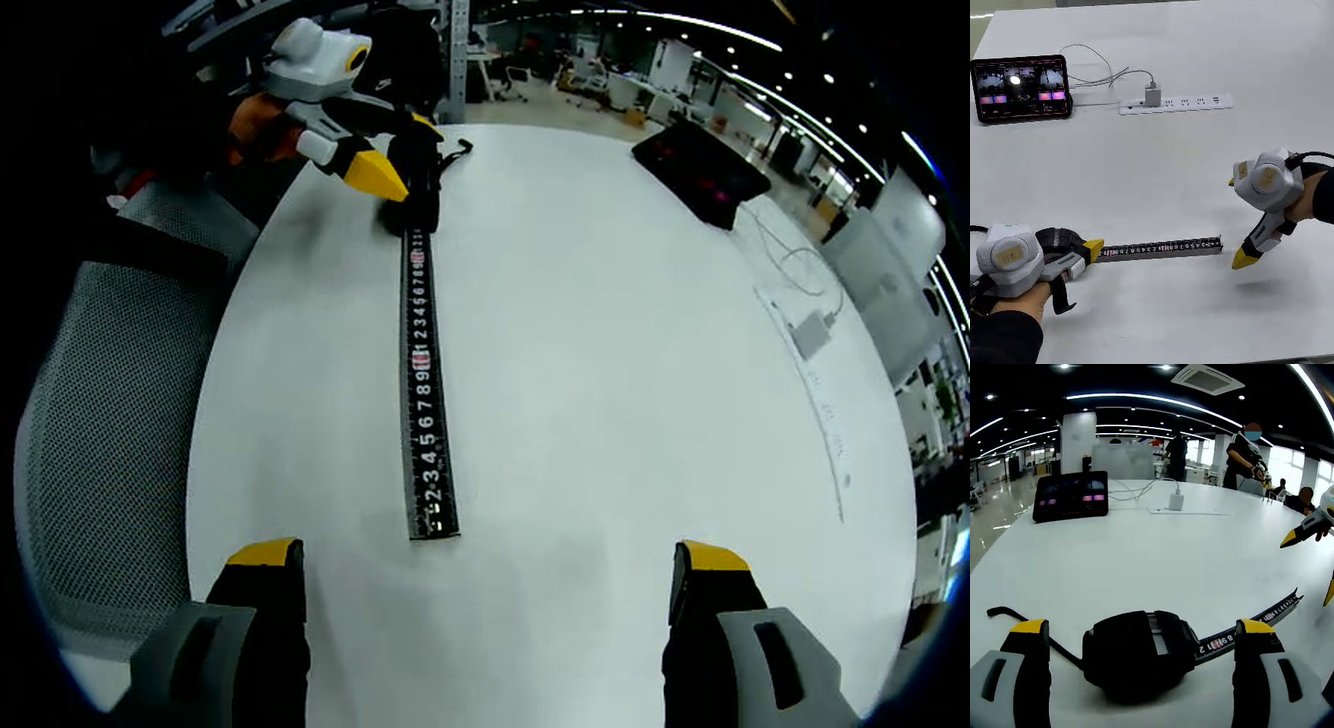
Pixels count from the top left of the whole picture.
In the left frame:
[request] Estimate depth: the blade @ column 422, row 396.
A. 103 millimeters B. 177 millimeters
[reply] B.
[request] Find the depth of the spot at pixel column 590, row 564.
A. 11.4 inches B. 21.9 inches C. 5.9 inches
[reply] C.
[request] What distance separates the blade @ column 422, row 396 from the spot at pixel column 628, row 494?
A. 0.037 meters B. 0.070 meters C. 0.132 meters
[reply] C.
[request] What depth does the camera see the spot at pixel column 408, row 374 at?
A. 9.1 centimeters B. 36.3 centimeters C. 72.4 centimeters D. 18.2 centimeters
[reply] D.
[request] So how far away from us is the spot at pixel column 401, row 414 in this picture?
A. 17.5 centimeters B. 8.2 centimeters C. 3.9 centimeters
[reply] A.
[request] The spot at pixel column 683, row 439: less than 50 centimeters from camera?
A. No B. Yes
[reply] B.
